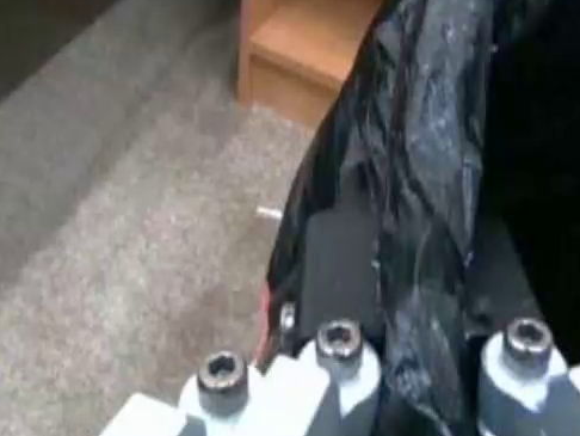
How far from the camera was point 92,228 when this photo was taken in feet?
1.89

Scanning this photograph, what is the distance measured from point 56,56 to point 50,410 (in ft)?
1.28

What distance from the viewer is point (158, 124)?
677mm

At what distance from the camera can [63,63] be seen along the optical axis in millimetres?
729

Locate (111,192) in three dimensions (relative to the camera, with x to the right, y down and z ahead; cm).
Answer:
(-17.8, -1.9, 60.6)

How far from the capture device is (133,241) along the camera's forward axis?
570 mm

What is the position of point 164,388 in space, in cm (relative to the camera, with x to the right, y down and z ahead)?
(-9.8, 10.2, 47.6)

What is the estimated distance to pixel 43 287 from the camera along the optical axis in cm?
53.2

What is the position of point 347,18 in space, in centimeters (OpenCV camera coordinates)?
(7.5, -18.8, 73.0)

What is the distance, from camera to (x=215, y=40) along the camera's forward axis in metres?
0.79

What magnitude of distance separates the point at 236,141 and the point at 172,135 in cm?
7.2

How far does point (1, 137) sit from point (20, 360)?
232 mm

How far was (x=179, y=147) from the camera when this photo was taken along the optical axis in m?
0.66

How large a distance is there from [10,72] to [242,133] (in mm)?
282

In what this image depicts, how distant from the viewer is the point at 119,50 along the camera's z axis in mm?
757

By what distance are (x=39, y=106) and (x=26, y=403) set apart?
0.30 meters

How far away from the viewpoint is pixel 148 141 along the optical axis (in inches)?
25.93
